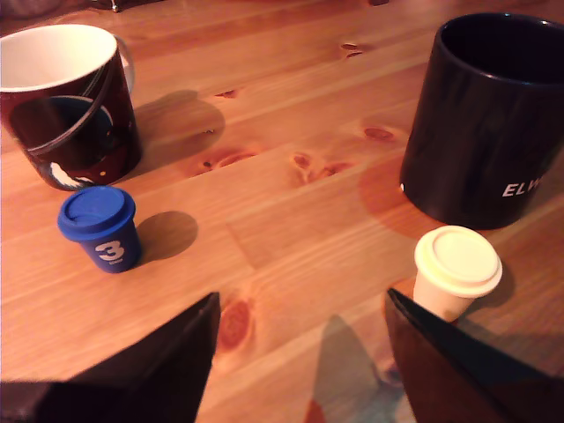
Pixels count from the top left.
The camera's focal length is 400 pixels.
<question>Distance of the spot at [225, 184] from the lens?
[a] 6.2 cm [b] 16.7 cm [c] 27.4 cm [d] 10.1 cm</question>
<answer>c</answer>
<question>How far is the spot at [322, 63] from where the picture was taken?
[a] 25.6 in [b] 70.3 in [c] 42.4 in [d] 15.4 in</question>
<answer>d</answer>
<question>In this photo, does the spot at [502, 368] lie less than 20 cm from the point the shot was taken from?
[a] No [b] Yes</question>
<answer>b</answer>
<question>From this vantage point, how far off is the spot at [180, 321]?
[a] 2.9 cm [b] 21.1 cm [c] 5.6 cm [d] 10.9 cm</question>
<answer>d</answer>
